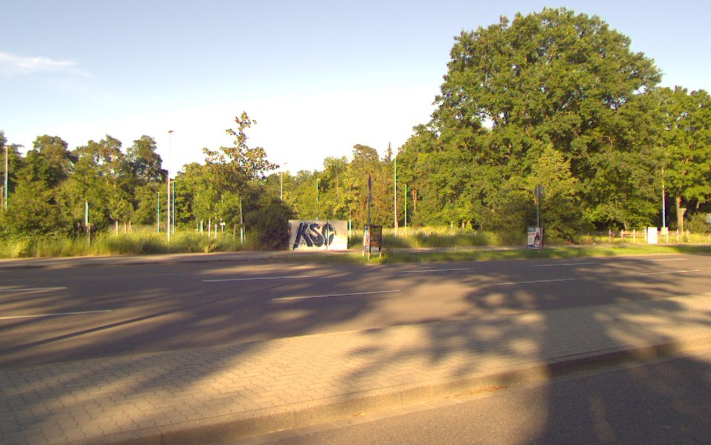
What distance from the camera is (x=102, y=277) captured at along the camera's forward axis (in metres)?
13.4

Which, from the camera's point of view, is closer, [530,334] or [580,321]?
[530,334]

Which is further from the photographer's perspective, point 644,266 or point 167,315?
point 644,266

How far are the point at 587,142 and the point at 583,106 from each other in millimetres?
9030

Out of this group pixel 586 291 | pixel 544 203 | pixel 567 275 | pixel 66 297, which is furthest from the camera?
pixel 544 203

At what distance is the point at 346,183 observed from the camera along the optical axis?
187ft

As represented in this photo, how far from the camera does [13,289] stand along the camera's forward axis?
1090cm

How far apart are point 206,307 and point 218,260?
1019 centimetres

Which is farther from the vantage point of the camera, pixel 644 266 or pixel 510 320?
pixel 644 266

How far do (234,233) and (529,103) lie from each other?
30.9m

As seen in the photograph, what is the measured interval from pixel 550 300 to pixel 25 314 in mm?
8675

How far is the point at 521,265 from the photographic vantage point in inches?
730

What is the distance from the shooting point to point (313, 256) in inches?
850

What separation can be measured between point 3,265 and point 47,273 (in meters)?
2.60

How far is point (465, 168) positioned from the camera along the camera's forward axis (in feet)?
176

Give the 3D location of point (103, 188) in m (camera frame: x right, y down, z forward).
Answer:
(-10.62, -1.34, 24.54)

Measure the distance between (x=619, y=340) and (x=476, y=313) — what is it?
210 cm

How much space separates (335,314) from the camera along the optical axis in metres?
9.07

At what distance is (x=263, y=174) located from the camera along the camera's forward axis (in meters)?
28.8

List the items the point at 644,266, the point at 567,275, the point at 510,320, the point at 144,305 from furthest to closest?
the point at 644,266, the point at 567,275, the point at 144,305, the point at 510,320

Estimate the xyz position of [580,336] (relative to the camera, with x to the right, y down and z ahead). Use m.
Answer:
(2.46, 1.20, 7.10)

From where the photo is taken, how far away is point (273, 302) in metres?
10.1

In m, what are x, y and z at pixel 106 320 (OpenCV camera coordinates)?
(-3.46, 1.30, 8.13)
